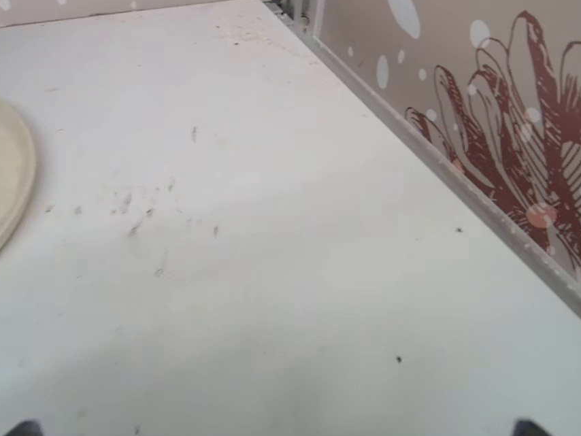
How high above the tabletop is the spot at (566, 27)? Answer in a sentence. It's 8.7 centimeters up.
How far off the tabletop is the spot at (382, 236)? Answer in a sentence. Its height is 0.0 centimeters.
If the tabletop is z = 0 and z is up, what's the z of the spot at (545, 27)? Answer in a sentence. Its height is 8.1 centimeters.
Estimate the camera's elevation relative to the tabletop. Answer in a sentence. It's 19.4 centimeters up.
